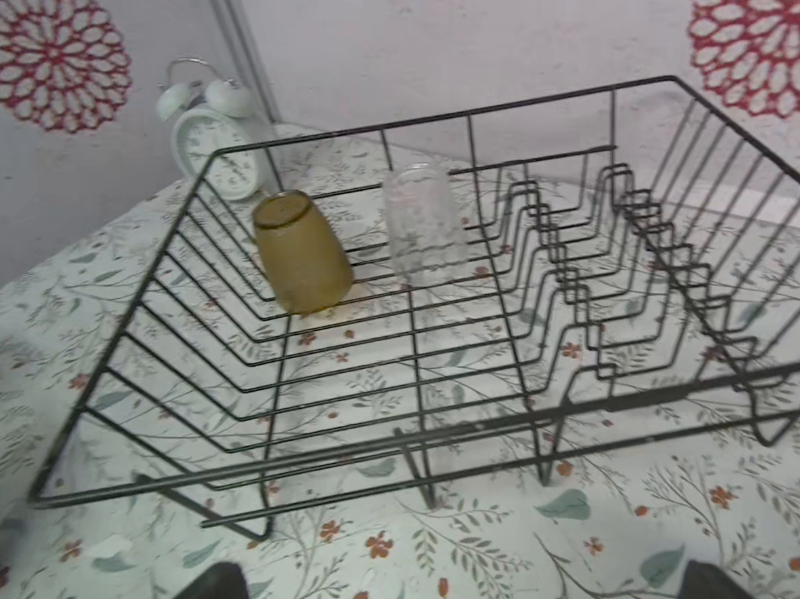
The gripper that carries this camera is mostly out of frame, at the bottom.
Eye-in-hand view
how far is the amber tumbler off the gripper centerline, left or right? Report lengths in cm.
13.7 centimeters left
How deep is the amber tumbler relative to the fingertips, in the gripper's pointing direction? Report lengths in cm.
30.0 centimeters
